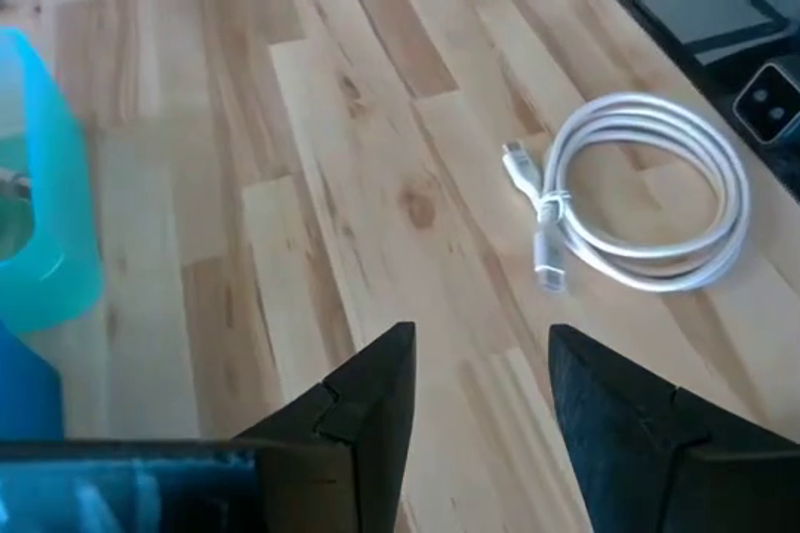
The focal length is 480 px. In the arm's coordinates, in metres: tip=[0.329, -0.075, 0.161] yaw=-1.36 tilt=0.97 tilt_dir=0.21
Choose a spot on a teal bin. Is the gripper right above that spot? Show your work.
Teal bin: pixel (36, 267)
Spot straight below the gripper: (469, 492)
Offset right in the picture: about -0.211 m
Offset up in the picture: about 0.088 m
Picture right, in the arm's axes = (cos(yaw), sin(yaw)) = (cos(-1.36), sin(-1.36)) = (0.209, -0.978)
Picture up, in the arm's axes = (-sin(yaw), cos(yaw)) = (0.978, 0.209)
Move = offset right * picture right + offset up * picture up = -0.211 * (0.209, -0.978) + 0.088 * (0.978, 0.209) = (0.042, 0.225) m
Goal = tip + move = (0.329, -0.075) + (0.042, 0.225) = (0.371, 0.150) m
Distance to move = sqrt(0.042^2 + 0.225^2) = 0.229 m
Lined up (within 0.02 m)? 0.229 >= 0.02, so no
